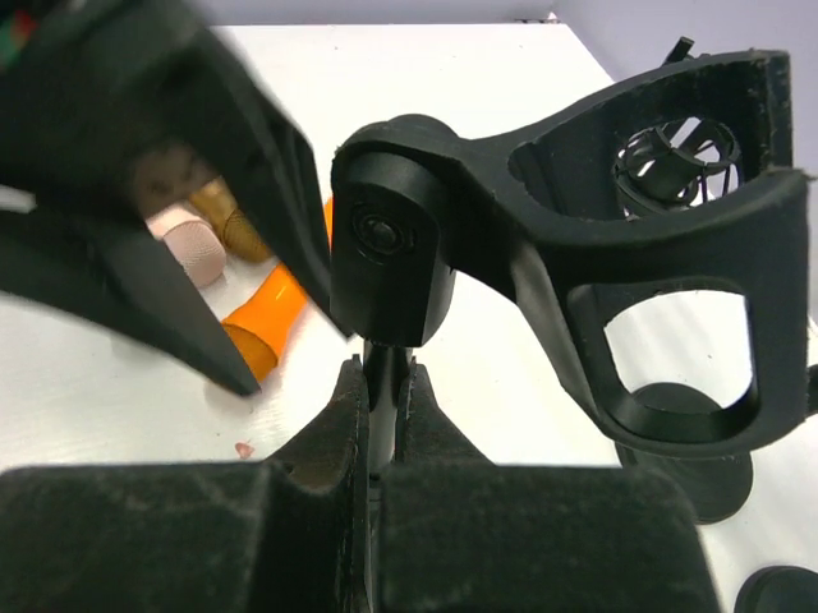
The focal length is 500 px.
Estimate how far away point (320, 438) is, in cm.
9.0
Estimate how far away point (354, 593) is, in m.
0.072
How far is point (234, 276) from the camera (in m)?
0.397
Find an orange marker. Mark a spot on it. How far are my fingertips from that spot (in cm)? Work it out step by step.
Where the fingertips would meet: at (391, 375), depth ≈ 14.9 cm
Orange marker: at (260, 325), depth ≈ 33.3 cm
Forward = object depth − fingertip depth = 33.3 − 14.9 = 18.4 cm
Right of the fingertips ≈ -9.5 cm
Down from the fingertips ≈ -0.9 cm
Distance = √(forward² + right² + down²) = √(18.4² + (-9.5)² + (-0.9)²) = 20.7 cm
